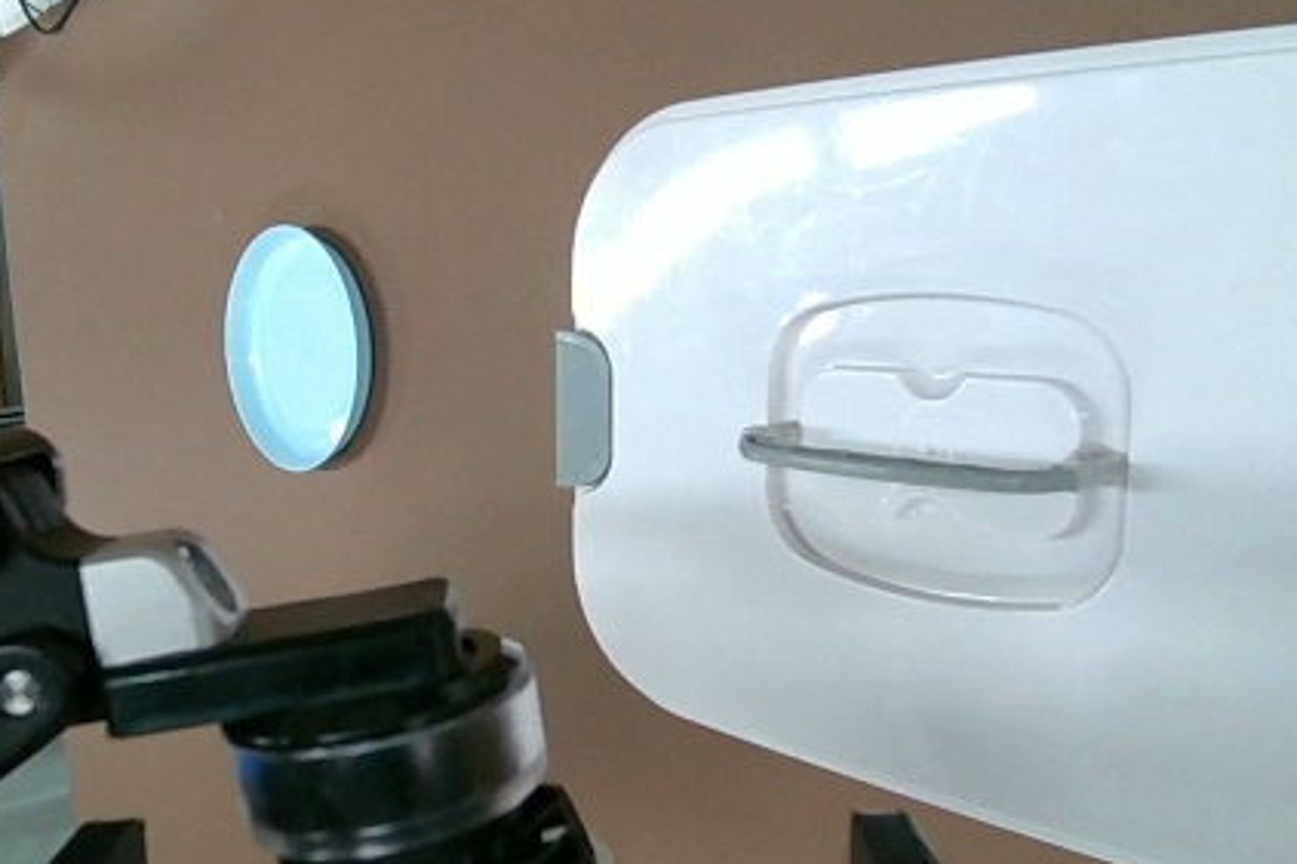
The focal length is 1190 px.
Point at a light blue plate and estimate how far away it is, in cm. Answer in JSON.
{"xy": [296, 321], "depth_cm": 87.8}
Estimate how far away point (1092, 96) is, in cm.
33.2
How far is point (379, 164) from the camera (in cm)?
81.7
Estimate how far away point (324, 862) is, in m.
0.104
